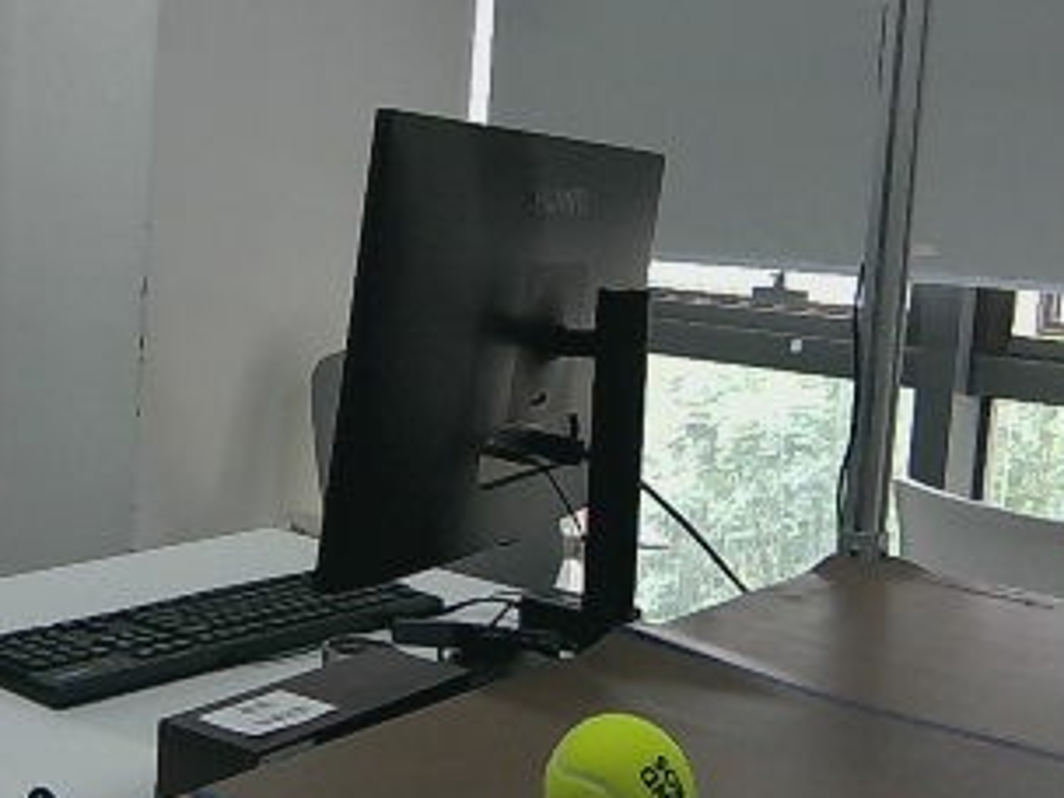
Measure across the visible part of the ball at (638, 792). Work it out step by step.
Actual size: about 6.7 cm
Edges: (544, 792), (694, 792)
Size in pixels = 694 - 544 = 150 px
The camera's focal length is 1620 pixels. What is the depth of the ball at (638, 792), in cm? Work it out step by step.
Depth = focal length * actual size / size in pixels = 1620 * 6.7 / 150 = 72.4 cm
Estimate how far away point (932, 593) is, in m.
1.289
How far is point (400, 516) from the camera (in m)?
1.111
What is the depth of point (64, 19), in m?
2.491
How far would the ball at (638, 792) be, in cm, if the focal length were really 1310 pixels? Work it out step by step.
Depth = focal length * actual size / size in pixels = 1310 * 6.7 / 150 = 58.5 cm
